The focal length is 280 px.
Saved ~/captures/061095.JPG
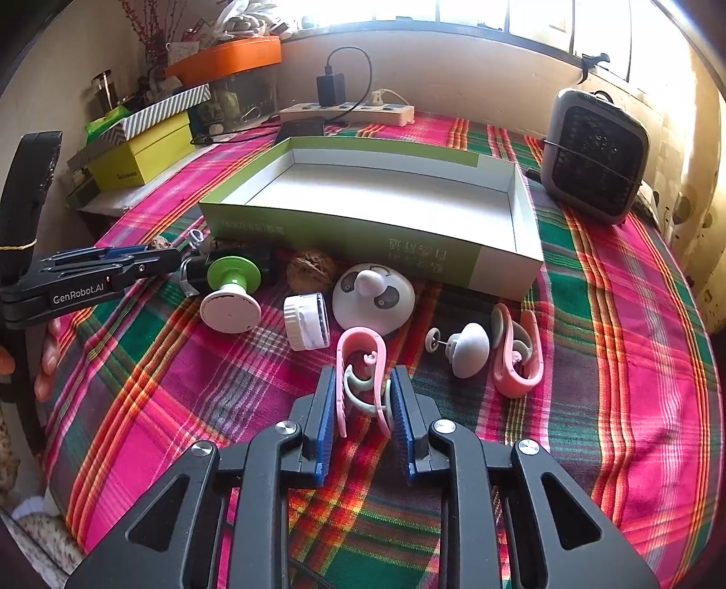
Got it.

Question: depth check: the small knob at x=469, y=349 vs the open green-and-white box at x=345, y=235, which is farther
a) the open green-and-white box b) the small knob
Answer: a

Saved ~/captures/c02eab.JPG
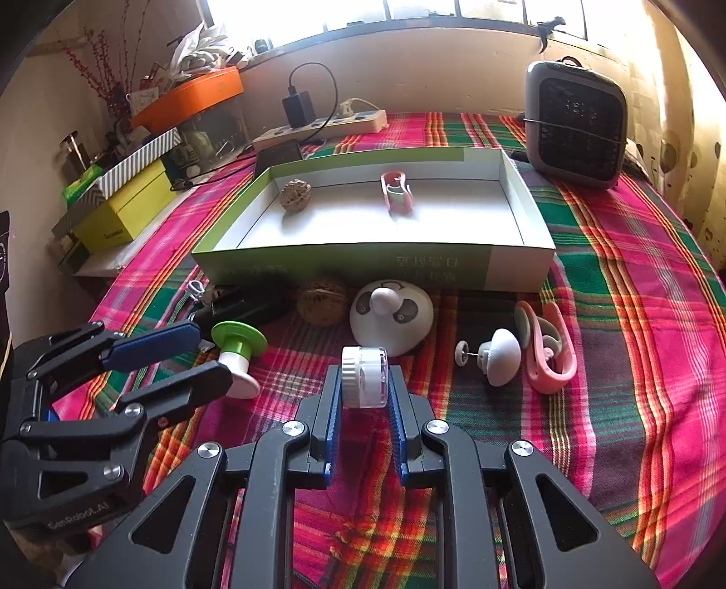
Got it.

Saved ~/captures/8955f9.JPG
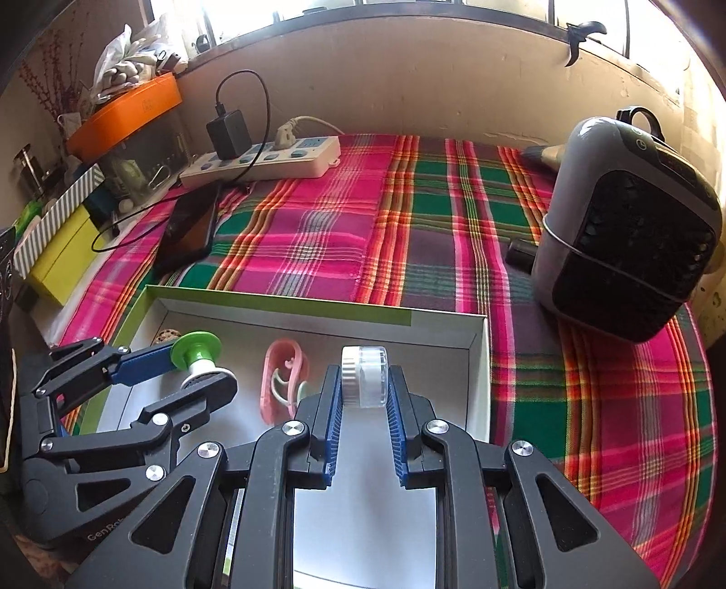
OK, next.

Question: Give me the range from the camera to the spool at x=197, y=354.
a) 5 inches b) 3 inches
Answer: a

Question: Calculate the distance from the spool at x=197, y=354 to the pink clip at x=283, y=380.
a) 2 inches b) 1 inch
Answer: a

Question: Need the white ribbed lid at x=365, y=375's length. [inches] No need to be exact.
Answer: 1 inch

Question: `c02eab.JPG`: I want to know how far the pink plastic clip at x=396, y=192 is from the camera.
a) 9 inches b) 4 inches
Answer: a

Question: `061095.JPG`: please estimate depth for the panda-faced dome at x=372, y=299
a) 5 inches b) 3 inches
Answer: a

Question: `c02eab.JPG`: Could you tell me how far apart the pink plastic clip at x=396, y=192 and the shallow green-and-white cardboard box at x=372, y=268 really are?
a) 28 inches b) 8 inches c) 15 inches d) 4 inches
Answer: d

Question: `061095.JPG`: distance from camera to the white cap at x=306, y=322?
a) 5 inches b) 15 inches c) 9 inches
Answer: a

